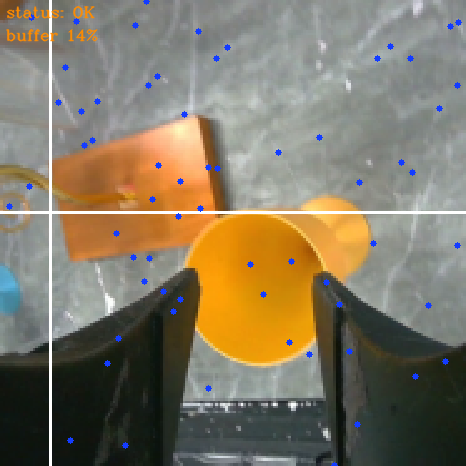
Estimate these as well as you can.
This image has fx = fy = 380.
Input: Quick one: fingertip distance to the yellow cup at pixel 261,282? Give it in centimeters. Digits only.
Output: 9.9
